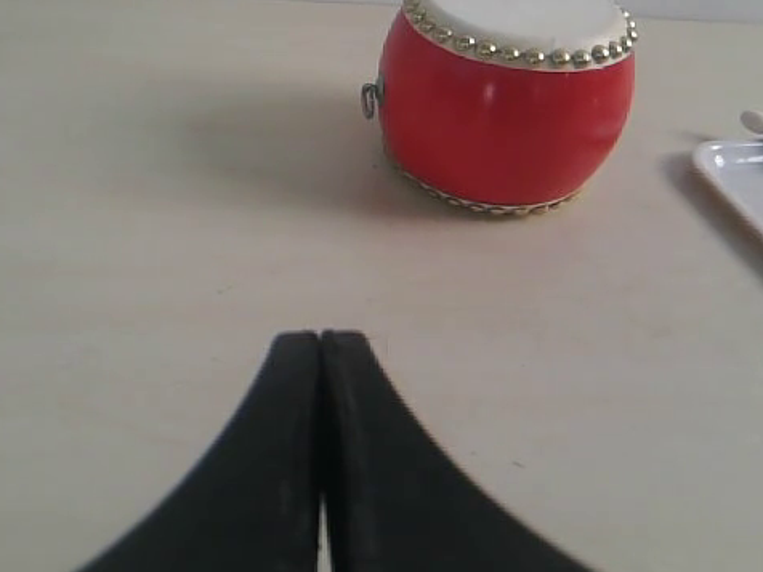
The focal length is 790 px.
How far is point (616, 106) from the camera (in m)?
0.407
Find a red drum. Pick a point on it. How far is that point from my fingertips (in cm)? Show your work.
Where the fingertips would meet: at (322, 389), depth: about 12.0 cm
Red drum: at (507, 88), depth: about 38.3 cm
Forward = object depth - fingertip depth = 38.3 - 12.0 = 26.3 cm
Right of the fingertips: about 9.4 cm
Down from the fingertips: about -7.6 cm
Distance = sqrt(forward^2 + right^2 + down^2) = sqrt(26.3^2 + 9.4^2 + (-7.6)^2) = 28.9 cm
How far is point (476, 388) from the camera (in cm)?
33.8
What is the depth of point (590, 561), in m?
0.279
